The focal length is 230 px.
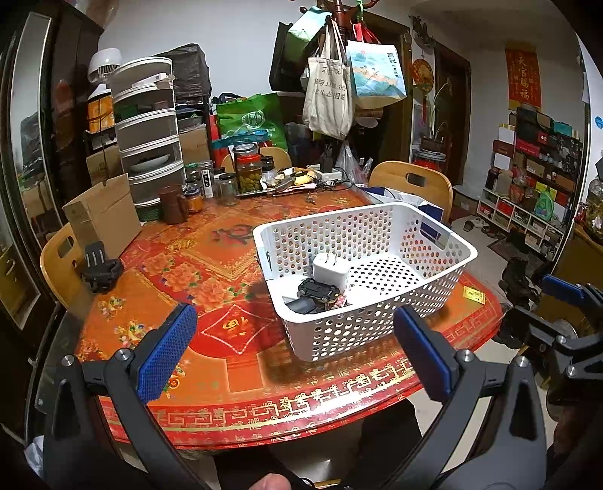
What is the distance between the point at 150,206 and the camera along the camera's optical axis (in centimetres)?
71.0

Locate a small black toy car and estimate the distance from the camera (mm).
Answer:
[320,290], 341 mm

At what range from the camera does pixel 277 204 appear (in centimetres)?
76.8

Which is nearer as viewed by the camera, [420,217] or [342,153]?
[420,217]

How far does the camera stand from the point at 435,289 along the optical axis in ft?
0.845

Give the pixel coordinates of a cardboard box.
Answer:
[101,215]

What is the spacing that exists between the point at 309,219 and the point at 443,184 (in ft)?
2.048

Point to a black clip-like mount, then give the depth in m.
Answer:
(100, 271), 0.398 m

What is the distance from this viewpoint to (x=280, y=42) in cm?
80.2

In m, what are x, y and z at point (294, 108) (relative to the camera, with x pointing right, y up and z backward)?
(0.003, 0.861, -1.378)

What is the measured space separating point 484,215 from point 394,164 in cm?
208.5

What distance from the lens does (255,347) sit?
1.038 feet

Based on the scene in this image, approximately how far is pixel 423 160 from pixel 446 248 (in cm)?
206.1

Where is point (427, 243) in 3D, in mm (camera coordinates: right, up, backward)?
(245, -12, -373)

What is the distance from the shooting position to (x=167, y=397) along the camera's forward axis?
0.229 metres

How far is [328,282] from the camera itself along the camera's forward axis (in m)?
0.346

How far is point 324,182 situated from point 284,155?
0.459 meters

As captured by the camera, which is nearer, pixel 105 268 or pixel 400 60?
pixel 105 268

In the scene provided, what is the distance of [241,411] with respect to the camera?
22.6cm

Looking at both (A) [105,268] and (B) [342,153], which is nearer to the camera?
(A) [105,268]
